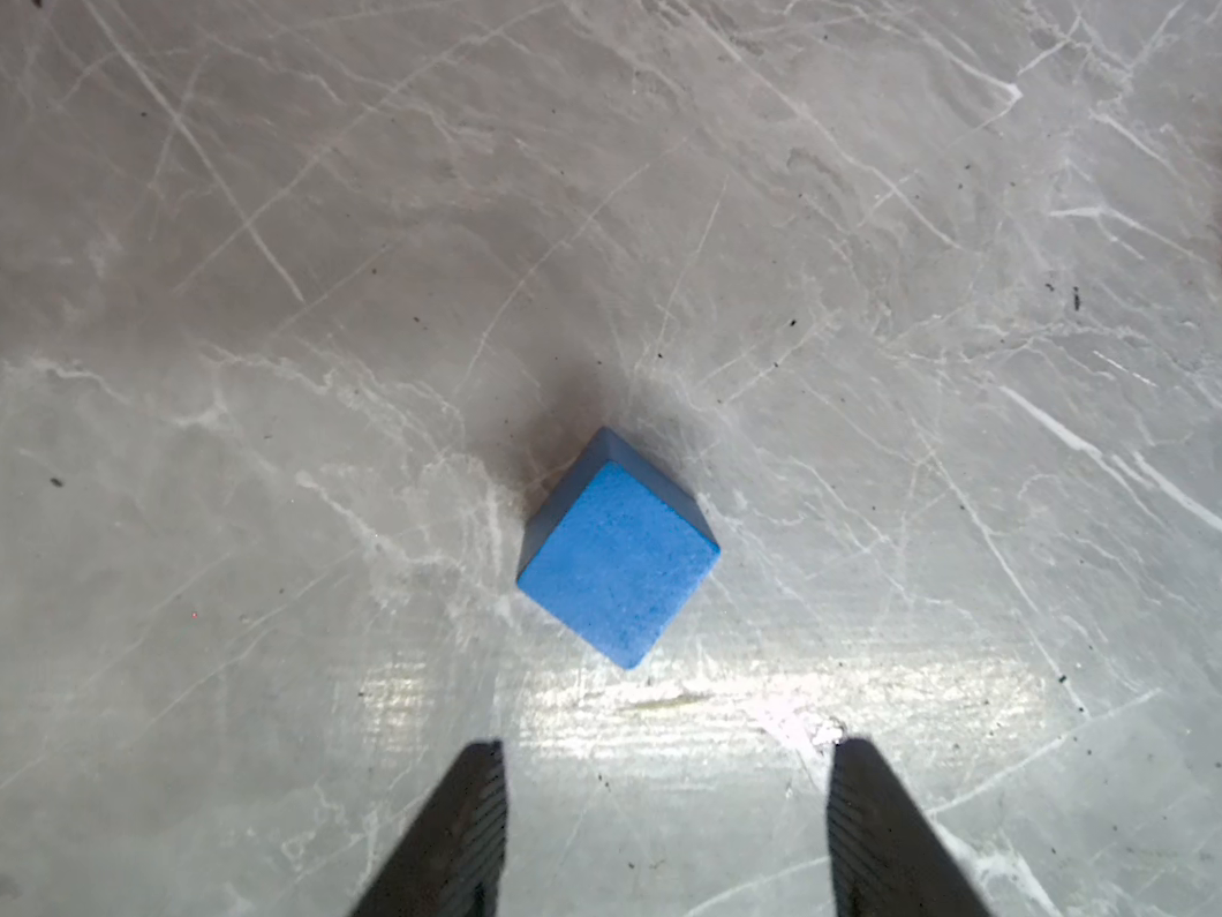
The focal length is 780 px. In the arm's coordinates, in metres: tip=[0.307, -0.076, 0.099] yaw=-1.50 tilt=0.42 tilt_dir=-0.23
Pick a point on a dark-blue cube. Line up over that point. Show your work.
Dark-blue cube: pixel (617, 547)
Where the gripper would land: (621, 599)
Offset right in the image: about 0.000 m
Offset up in the image: about 0.010 m
Image right, in the arm's axes = (cos(yaw), sin(yaw)) = (cos(-1.50), sin(-1.50)) = (0.071, -0.997)
Image up, in the arm's axes = (-sin(yaw), cos(yaw)) = (0.997, 0.071)
Move = offset right * image right + offset up * image up = 0.000 * (0.071, -0.997) + 0.010 * (0.997, 0.071) = (0.010, 0.001) m
Target = tip + move = (0.307, -0.076) + (0.010, 0.001) = (0.317, -0.075) m
Length of the move = sqrt(0.010^2 + 0.001^2) = 0.010 m
Lined up to begin with (within 0.02 m)? 0.010 < 0.02, so yes
